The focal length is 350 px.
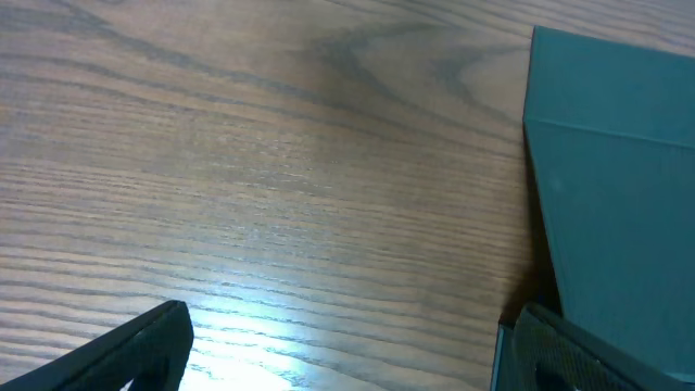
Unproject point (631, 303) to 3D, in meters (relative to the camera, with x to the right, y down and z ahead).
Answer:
(0.176, 0.067, 0.218)

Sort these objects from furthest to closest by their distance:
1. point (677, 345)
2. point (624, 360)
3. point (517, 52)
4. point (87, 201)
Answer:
point (517, 52)
point (87, 201)
point (677, 345)
point (624, 360)

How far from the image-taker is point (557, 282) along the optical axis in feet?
0.715

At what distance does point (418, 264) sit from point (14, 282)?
0.287m

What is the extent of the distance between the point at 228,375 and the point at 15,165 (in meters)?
0.210

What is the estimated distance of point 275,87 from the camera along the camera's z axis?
26.4 centimetres

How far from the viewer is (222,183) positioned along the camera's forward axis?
0.258 meters

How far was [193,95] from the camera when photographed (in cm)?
25.8

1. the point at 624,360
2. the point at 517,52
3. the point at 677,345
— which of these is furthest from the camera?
the point at 517,52

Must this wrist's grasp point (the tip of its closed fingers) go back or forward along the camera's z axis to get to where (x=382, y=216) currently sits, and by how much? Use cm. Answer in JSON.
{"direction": "forward", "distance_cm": 17.4}

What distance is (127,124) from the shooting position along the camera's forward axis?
25.2cm

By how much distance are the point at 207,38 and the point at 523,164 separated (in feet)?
0.862

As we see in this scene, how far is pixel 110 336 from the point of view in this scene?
0.233 feet

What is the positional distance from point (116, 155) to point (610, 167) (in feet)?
1.215

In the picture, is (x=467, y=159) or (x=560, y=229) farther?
(x=467, y=159)

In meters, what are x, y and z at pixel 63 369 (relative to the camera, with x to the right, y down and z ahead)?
(-0.048, 0.029, 0.059)

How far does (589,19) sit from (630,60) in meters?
0.050

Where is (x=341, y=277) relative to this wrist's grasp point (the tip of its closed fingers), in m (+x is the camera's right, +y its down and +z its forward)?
(-0.006, 0.027, 0.170)

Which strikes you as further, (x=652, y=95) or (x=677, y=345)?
(x=652, y=95)

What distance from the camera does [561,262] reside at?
22.5 cm

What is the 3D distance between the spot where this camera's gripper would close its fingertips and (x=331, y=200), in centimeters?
17.4

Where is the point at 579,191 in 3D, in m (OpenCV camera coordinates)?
(0.167, -0.003, 0.255)

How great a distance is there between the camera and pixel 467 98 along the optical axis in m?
0.279

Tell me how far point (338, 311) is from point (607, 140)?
0.256 metres

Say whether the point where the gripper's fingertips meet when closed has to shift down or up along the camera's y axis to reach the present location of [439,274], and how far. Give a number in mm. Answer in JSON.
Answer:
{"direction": "down", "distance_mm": 27}

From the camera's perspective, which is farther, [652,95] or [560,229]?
[652,95]

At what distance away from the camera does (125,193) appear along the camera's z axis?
251 mm
